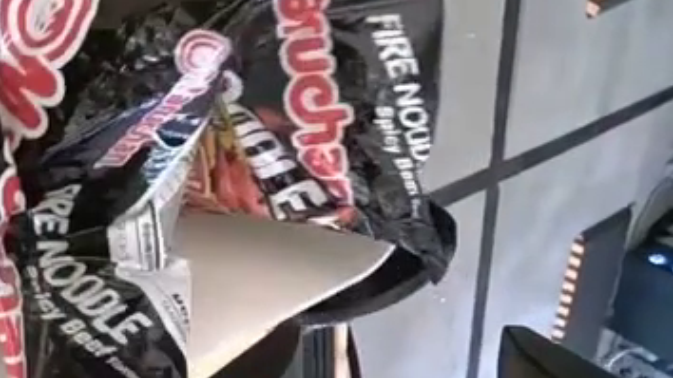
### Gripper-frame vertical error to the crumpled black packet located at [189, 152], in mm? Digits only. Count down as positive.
-26

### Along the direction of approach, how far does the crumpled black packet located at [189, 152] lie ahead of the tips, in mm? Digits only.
49

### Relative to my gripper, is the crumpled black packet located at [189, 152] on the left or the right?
left

